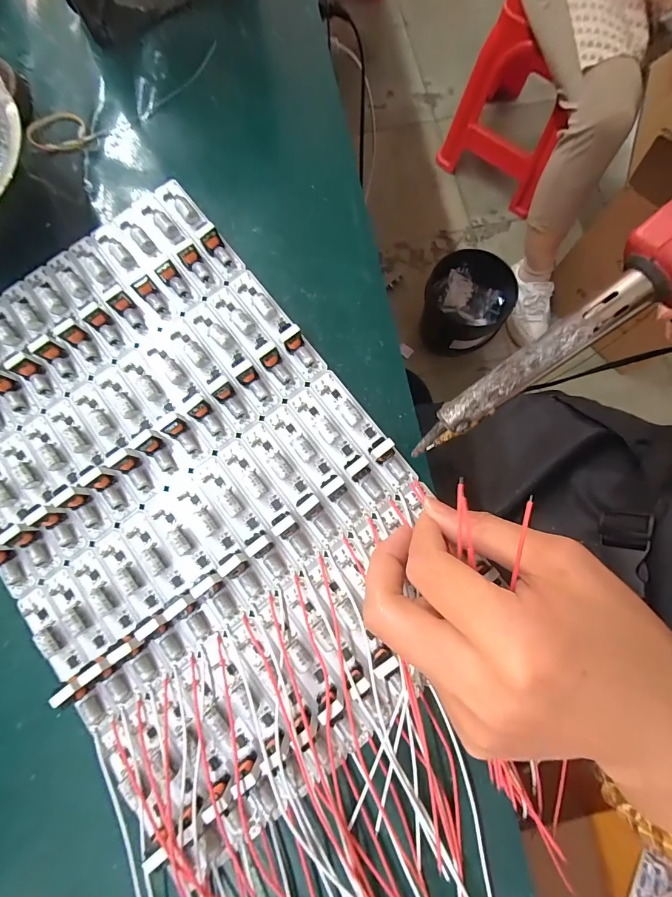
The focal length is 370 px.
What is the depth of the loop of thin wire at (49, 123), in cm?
23.8
